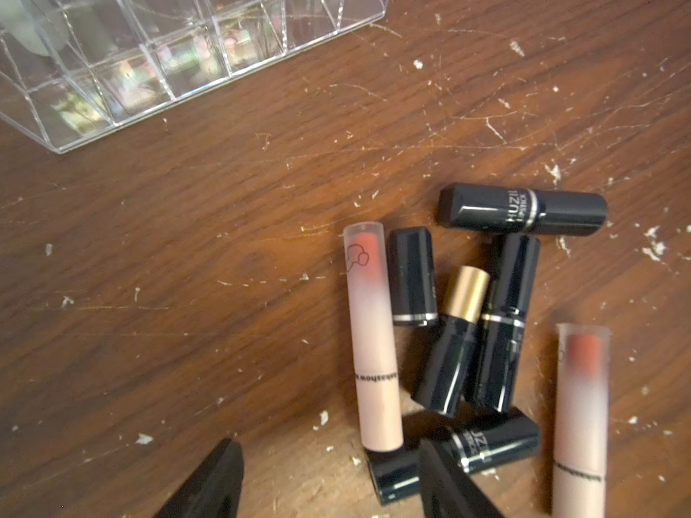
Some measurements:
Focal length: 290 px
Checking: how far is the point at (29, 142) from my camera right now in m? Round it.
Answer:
0.13 metres.
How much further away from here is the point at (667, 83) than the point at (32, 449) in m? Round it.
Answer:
0.08 metres.
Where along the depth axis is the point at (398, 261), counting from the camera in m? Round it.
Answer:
0.14 metres.
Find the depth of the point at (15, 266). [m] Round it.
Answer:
0.12 metres.
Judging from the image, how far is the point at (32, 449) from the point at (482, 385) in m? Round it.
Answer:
0.20 metres.
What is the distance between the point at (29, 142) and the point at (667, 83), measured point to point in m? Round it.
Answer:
0.34 metres.
